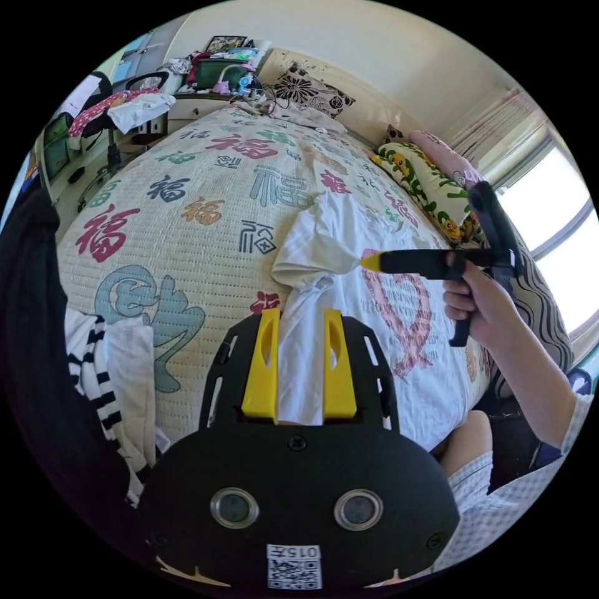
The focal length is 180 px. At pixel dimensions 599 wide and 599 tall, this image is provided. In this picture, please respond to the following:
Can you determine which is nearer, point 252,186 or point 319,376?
point 319,376

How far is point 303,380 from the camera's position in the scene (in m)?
0.209

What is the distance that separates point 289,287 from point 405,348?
258mm

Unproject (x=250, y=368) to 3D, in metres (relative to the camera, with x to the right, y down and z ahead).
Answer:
(-0.024, 0.029, 0.076)

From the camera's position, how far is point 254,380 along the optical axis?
7.1cm

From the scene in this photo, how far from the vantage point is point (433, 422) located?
27.4 cm

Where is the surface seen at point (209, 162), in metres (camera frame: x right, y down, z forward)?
(-0.213, -0.330, 0.292)

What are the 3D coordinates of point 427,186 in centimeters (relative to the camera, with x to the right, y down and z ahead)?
(85.1, -79.4, 83.2)

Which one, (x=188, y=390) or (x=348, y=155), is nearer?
(x=188, y=390)

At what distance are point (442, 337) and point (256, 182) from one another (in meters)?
0.614

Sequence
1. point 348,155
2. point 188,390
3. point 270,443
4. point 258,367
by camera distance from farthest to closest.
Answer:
point 348,155 > point 188,390 > point 258,367 > point 270,443

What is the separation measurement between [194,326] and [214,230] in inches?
5.89

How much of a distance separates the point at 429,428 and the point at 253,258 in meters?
0.490

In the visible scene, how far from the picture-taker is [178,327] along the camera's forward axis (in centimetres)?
17.3

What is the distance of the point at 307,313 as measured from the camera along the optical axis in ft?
0.812

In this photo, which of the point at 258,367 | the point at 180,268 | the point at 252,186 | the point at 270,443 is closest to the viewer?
the point at 270,443

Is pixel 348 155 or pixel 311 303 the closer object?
pixel 311 303

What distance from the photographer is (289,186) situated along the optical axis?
1.176 ft

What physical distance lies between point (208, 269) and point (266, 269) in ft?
0.270

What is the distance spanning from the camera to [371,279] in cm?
33.8

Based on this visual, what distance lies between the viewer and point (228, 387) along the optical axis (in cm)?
6.7

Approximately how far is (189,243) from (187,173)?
20.7 centimetres

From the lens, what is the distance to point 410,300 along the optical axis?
378 millimetres
